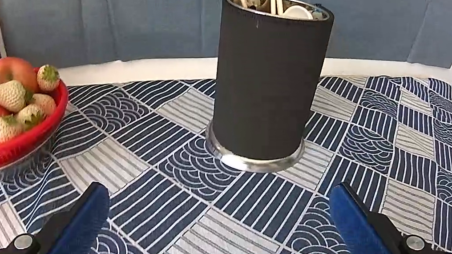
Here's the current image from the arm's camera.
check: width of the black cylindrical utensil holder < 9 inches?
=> yes
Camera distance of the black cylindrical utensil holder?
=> approx. 8.6 inches
